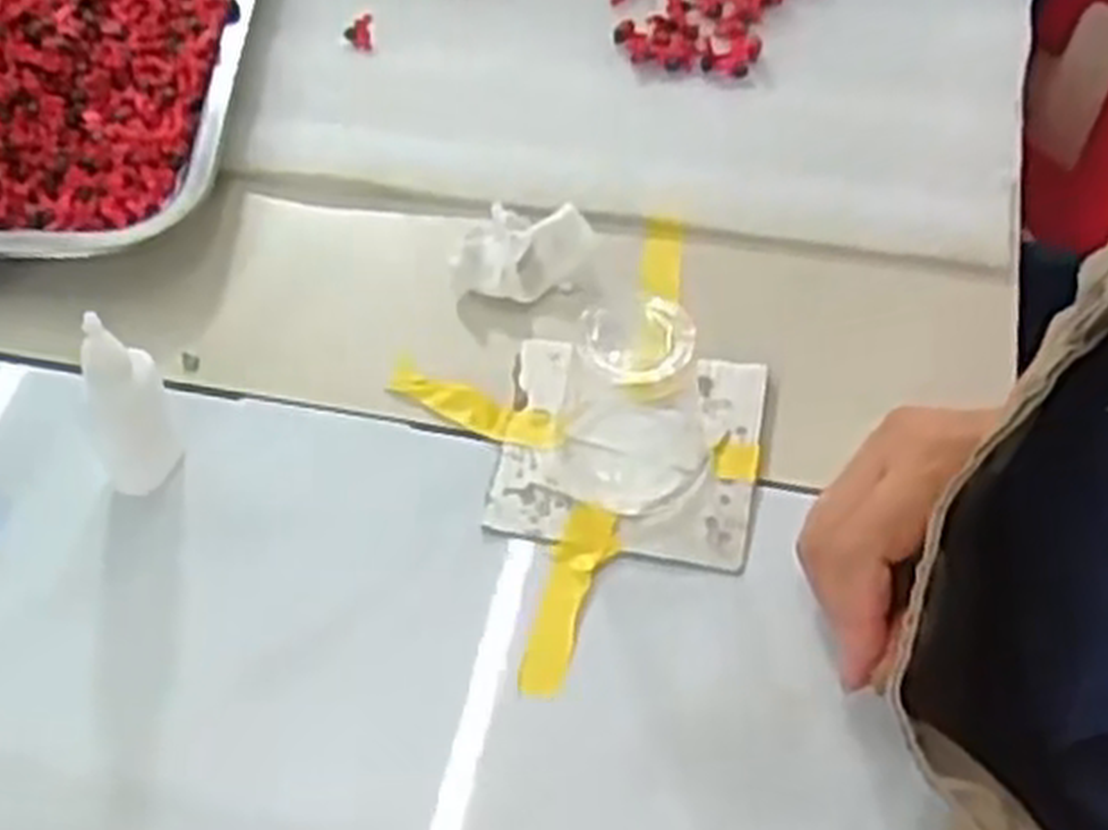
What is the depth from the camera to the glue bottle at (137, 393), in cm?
44.2
